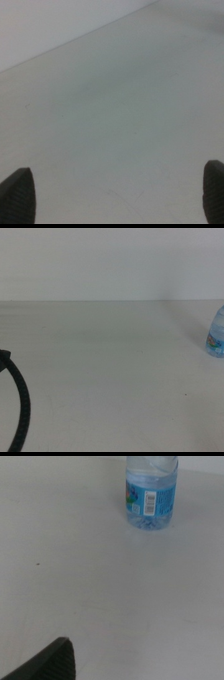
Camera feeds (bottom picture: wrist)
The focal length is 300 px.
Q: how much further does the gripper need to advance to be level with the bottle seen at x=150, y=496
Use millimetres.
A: That'd be 277 mm.
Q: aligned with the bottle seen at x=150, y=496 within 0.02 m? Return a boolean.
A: false
